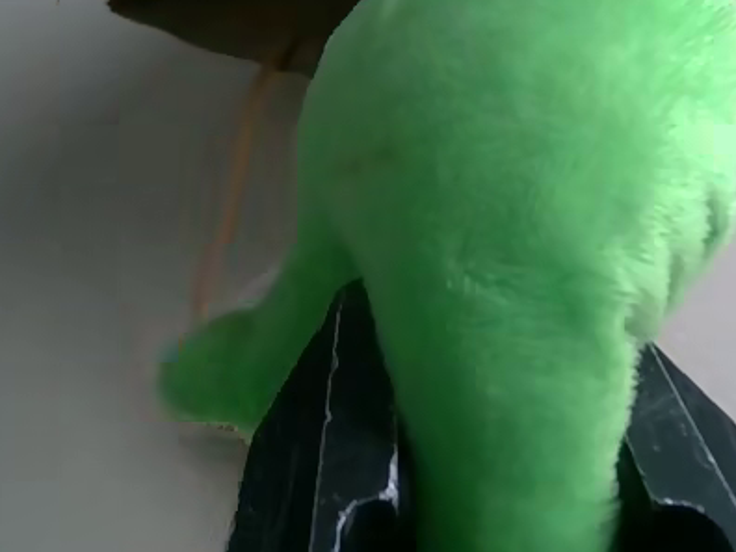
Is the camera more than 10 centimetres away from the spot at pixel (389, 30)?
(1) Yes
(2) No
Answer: 2
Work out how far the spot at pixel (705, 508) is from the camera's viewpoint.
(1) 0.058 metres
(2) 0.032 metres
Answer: 1
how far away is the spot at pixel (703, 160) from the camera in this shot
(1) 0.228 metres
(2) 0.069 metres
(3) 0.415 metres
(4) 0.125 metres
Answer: 2
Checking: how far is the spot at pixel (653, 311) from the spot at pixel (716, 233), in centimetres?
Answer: 1.3 centimetres.
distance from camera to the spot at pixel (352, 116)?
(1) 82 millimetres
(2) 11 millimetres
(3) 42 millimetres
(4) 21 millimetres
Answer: 1
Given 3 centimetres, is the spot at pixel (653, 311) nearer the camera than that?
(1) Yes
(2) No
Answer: 2
